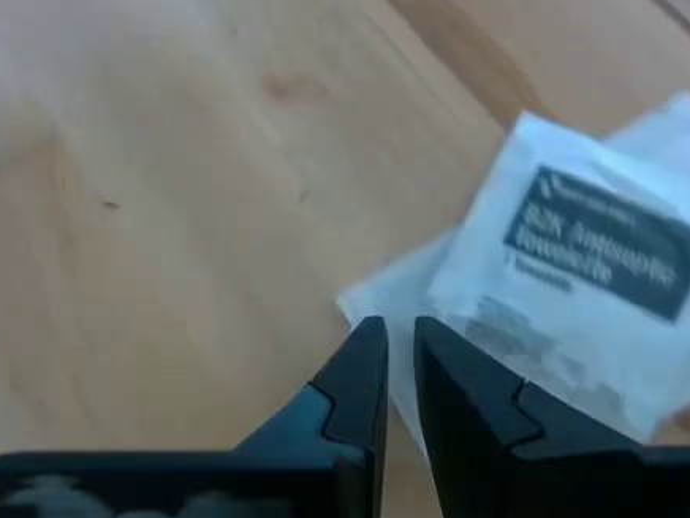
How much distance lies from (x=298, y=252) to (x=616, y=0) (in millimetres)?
92

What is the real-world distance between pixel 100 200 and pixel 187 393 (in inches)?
2.15

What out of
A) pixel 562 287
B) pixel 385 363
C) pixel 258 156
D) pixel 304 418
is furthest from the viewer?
pixel 258 156

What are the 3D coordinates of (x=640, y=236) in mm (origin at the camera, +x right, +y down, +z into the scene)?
(61, -5, 105)

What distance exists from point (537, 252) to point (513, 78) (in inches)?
1.59

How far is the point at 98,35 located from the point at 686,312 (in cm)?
15.9

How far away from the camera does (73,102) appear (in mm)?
140

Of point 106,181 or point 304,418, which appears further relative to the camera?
point 106,181

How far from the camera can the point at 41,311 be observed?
0.134m

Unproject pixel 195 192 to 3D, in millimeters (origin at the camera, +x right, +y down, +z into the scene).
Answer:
(-37, -16, 129)

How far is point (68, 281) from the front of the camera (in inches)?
5.26

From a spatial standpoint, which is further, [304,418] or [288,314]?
[288,314]

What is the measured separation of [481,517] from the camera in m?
0.069

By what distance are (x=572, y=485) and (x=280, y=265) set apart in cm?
8.7

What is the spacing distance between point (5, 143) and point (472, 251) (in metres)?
0.128

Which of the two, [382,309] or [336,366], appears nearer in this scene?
[336,366]

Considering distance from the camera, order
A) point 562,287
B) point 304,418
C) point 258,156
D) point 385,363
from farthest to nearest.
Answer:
point 258,156, point 562,287, point 385,363, point 304,418

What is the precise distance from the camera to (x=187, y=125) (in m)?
0.132

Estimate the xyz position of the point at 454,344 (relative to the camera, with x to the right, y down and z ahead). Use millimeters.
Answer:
(19, 15, 90)

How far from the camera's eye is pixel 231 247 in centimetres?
12.5

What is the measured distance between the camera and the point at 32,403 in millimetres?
132

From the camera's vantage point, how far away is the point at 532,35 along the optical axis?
0.381ft

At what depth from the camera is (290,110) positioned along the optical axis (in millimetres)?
127
